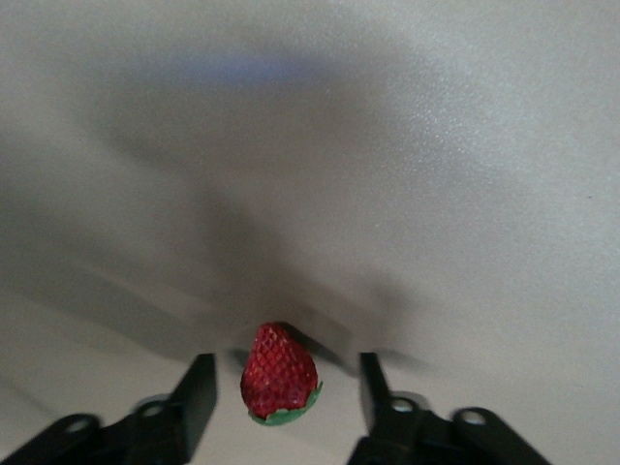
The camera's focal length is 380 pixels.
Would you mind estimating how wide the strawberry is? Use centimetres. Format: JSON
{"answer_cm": 3.0}
